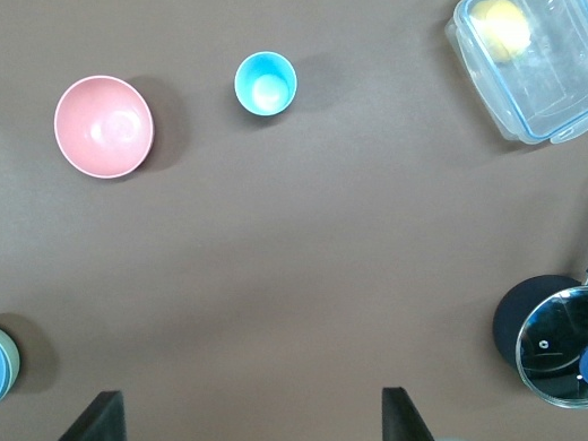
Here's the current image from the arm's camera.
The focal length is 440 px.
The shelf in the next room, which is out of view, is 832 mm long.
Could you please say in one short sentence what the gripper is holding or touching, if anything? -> The gripper doesn't appear to be holding or touching anything.
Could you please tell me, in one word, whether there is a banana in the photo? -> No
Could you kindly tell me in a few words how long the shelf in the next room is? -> 832 mm
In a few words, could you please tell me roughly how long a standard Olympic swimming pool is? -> 50 metres
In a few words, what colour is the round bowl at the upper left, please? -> Light pink
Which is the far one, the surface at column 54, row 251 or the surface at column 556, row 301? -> the surface at column 54, row 251
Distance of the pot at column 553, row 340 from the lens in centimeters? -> approximately 58 centimeters
